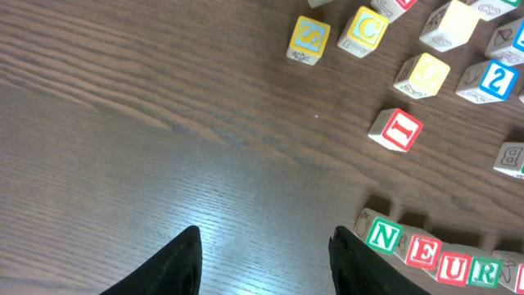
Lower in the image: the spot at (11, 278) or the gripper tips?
The spot at (11, 278).
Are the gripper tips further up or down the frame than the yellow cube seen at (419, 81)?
Down.
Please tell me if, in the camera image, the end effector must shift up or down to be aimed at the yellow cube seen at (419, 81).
Up.
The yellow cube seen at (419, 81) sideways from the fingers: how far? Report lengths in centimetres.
Right by 14.2 cm.
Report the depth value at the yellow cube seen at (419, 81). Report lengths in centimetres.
24.0 cm.
